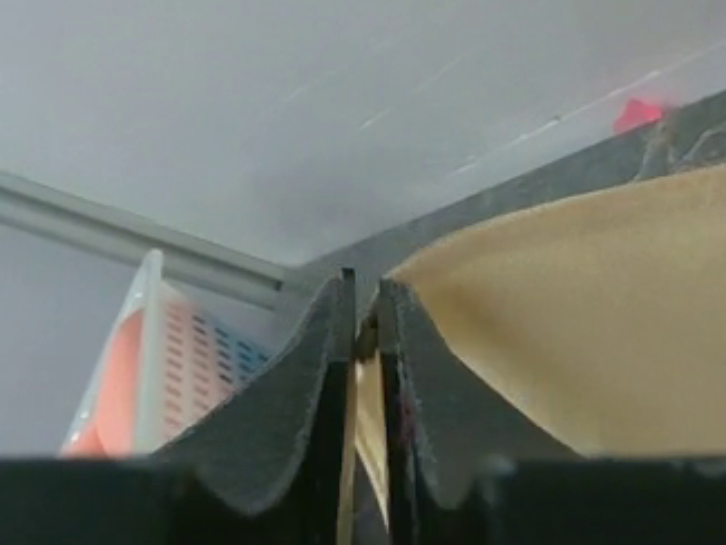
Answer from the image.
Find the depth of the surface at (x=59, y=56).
387 mm
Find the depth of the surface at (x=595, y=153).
305 mm
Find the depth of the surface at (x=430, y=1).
268 mm
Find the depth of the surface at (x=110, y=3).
327 mm
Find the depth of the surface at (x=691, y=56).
258 mm
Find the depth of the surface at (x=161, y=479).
35 mm
